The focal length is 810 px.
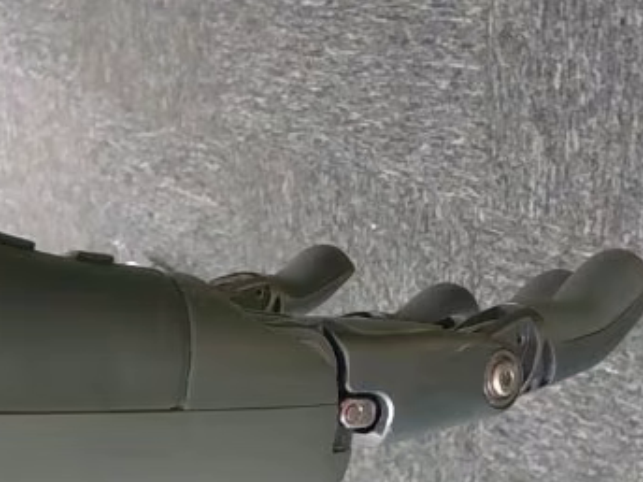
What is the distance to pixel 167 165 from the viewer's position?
122.7cm

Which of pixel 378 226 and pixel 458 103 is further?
pixel 378 226

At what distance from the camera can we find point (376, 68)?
0.81m

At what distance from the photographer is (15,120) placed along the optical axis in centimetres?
171.5

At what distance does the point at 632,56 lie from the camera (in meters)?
0.58

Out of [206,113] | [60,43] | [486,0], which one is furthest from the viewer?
[60,43]

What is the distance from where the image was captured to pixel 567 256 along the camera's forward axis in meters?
0.68

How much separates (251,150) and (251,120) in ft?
0.13

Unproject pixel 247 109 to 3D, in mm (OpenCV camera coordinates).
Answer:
(-89, -165, 1019)

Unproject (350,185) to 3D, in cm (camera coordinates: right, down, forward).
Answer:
(3.4, -6.1, 89.1)

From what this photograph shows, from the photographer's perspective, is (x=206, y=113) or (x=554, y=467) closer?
(x=554, y=467)

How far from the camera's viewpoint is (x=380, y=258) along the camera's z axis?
2.892 feet

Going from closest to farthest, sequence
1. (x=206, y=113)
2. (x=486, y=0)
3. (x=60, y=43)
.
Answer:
1. (x=486, y=0)
2. (x=206, y=113)
3. (x=60, y=43)

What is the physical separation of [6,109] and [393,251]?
117.4cm

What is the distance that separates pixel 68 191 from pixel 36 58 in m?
0.25

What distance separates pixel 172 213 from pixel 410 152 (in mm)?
547

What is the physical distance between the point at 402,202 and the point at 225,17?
14.18 inches

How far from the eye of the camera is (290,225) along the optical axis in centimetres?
100.4

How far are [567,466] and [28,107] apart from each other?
1.29 m

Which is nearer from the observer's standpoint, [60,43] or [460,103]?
[460,103]

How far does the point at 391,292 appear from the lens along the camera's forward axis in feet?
2.88

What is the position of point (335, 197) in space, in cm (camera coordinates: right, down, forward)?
(1.9, -5.0, 91.7)

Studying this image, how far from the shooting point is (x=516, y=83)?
2.209 ft
